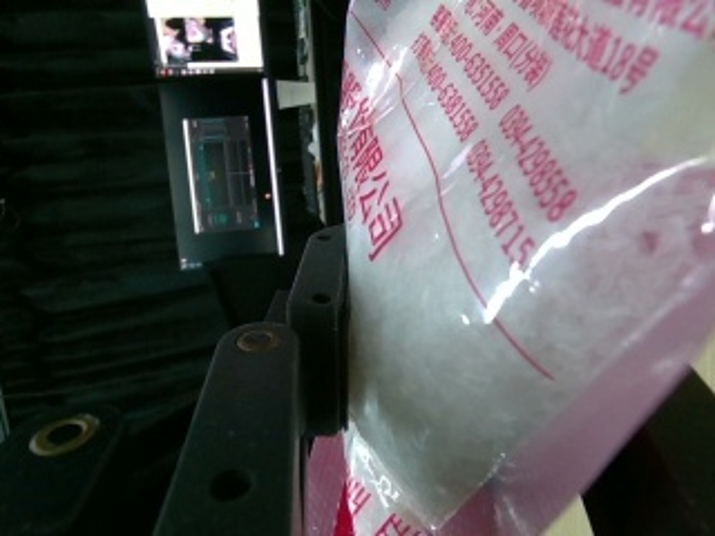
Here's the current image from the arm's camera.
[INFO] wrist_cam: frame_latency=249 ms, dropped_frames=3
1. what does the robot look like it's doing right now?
It seems to be gripping or handling a clear plastic package with its black gripper.
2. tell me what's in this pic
A clear plastic package with red Chinese printing sits up against a black gripper, with lit screens and dark fabric behind.
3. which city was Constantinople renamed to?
Constantinople is now called Istanbul.
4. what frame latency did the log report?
249 ms
5. Between pixel x=217, y=56 and the bag at x=537, y=224, which is further from where the shot was taken? Use a full sentence.
Comparing pixel x=217, y=56 and the bag at x=537, y=224, the more distant object is pixel x=217, y=56.
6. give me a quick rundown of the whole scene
A shiny see-through package with red Chinese text and phone numbers fills the right side, next to black gripper parts with round holes in them. The background at left is dark, with black drapery-like fabric and two lit screens that appear turned sideways.
